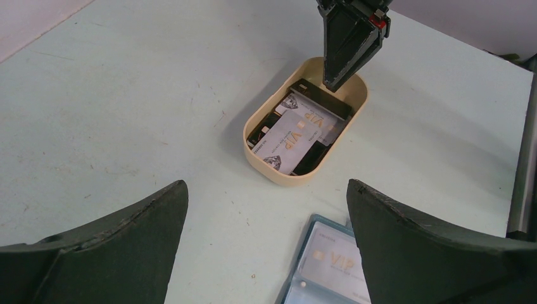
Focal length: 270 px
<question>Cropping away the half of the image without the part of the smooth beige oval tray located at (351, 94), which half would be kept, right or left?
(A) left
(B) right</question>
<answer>(B)</answer>
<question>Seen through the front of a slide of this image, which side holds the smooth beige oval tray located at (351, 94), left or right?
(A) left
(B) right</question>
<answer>(B)</answer>
